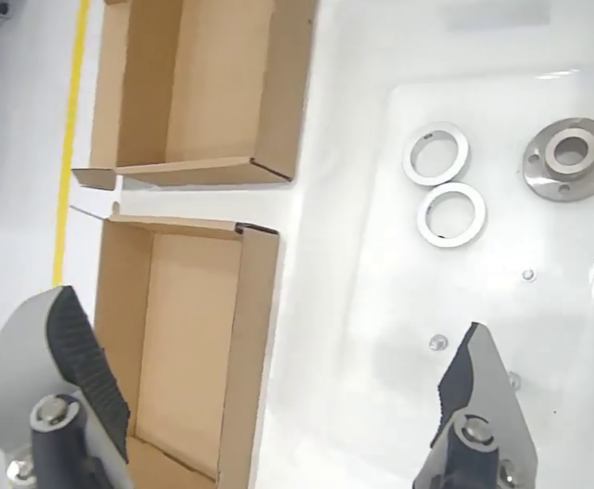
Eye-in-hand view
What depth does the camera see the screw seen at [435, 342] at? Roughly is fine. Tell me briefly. It's about 31 centimetres away.
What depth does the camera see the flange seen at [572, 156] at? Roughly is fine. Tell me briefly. It's about 27 centimetres away.
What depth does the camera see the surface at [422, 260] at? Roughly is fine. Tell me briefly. It's about 33 centimetres away.
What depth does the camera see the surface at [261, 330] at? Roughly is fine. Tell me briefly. It's about 38 centimetres away.
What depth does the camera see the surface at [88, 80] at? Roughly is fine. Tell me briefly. It's about 180 centimetres away.
